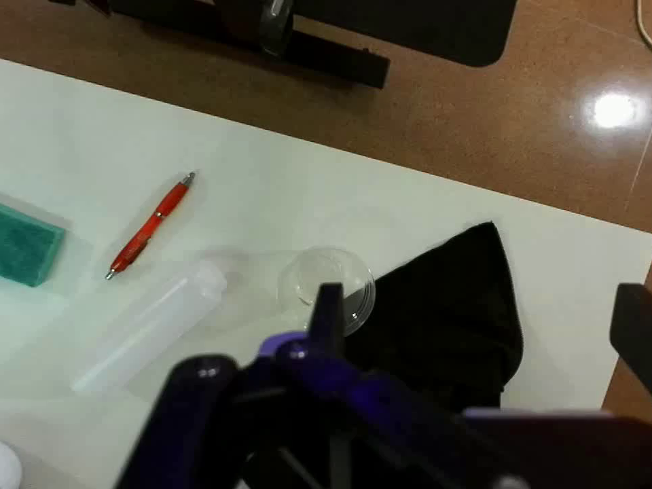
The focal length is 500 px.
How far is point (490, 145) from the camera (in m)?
1.43
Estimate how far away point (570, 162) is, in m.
1.48
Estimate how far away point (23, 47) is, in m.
1.17
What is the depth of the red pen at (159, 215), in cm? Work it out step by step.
Physical size ≈ 13.9 cm
Edge pixels: (108, 279), (194, 172)
Size in the image = √((194 − 108)² + (279 − 172)²) = 137 px
Distance = focal length × physical size / size in the image = 500 × 13.9 / 137 = 50.7 cm
